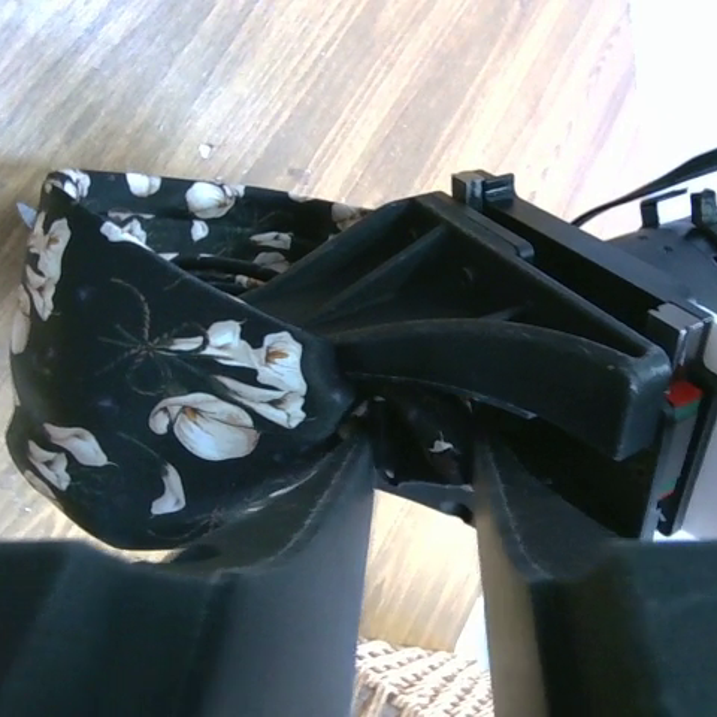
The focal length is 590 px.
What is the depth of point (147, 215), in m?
0.179
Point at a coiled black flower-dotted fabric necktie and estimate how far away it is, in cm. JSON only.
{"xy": [168, 396], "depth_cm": 12.6}
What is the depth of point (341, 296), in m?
0.152
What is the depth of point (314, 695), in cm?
8.0
